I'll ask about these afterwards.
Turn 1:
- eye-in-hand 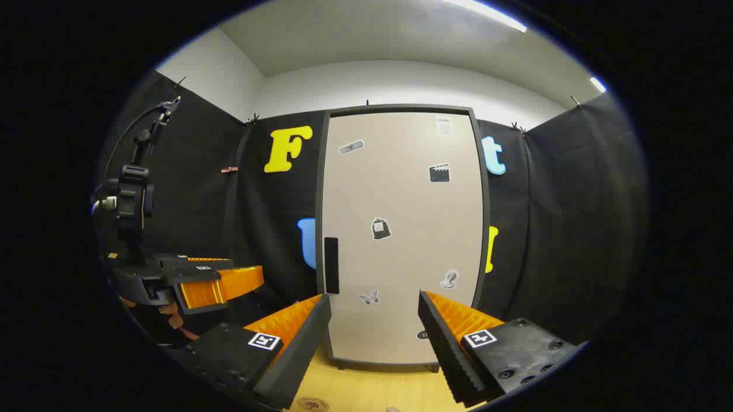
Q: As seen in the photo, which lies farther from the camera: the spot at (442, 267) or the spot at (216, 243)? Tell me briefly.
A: Farther: the spot at (216, 243)
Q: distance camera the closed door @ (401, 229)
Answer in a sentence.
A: I'd estimate 36.8 centimeters.
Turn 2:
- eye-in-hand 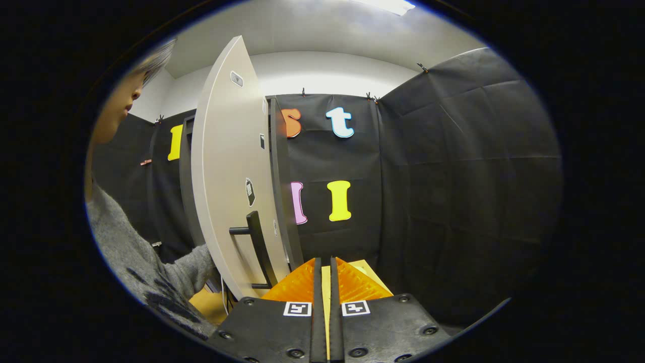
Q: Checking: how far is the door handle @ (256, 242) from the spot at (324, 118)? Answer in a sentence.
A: That's roughly 107.7 centimeters.
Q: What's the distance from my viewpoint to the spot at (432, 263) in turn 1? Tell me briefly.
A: Estimated at 35.1 centimeters.
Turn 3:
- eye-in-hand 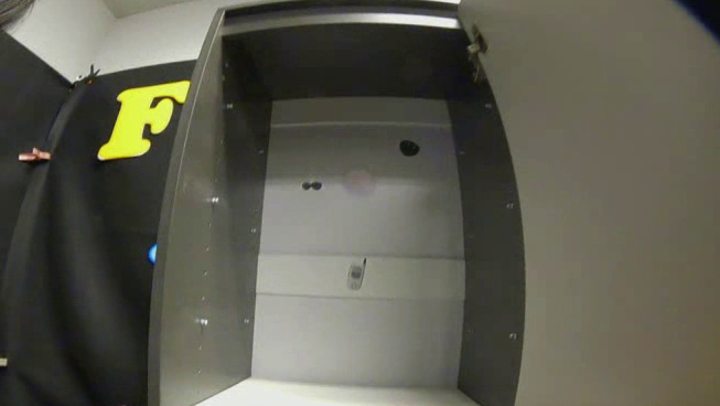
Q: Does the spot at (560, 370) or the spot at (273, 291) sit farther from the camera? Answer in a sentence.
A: The more distant is the spot at (273, 291).
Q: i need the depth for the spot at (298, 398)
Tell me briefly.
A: 38.5 centimeters.
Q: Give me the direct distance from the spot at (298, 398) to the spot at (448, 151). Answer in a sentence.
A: That's roughly 54.2 centimeters.
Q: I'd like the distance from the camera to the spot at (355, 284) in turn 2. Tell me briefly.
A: Maybe 8.5 centimeters.
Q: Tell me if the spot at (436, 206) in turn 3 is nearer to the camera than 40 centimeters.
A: No
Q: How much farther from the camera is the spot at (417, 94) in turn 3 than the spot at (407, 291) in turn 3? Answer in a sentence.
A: My estimate is 13.2 centimeters.
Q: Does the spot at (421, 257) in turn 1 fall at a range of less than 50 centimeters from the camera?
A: Yes
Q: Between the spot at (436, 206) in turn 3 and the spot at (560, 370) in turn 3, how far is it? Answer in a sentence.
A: My estimate is 41.4 centimeters.
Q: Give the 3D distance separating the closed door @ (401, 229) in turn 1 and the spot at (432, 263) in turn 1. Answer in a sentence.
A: I'd say 10.3 centimeters.
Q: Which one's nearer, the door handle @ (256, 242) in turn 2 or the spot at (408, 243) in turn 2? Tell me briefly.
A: The door handle @ (256, 242) in turn 2, I think.
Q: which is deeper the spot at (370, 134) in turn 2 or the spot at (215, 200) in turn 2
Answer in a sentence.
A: The spot at (370, 134) in turn 2 is further away.
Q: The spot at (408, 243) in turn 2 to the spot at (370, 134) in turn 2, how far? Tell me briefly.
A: roughly 90.1 centimeters
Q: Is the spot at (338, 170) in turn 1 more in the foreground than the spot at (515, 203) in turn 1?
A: Yes
